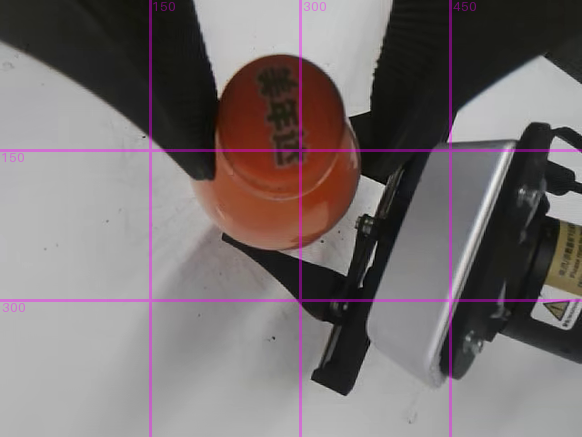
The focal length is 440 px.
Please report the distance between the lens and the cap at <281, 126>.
Approximately 10 centimetres.
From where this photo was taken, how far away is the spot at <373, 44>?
Approximately 35 centimetres.
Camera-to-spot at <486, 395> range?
Approximately 34 centimetres.
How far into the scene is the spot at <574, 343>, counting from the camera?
Approximately 17 centimetres.
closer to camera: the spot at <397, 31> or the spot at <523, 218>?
The spot at <397, 31>.
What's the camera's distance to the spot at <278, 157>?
Approximately 10 centimetres.
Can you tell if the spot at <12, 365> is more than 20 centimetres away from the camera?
Yes.
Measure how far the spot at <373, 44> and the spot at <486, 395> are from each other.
Approximately 28 centimetres.
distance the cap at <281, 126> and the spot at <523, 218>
Approximately 8 centimetres.
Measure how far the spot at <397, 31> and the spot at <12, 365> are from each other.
Approximately 34 centimetres.
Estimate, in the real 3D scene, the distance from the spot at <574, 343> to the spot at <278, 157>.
Approximately 15 centimetres.
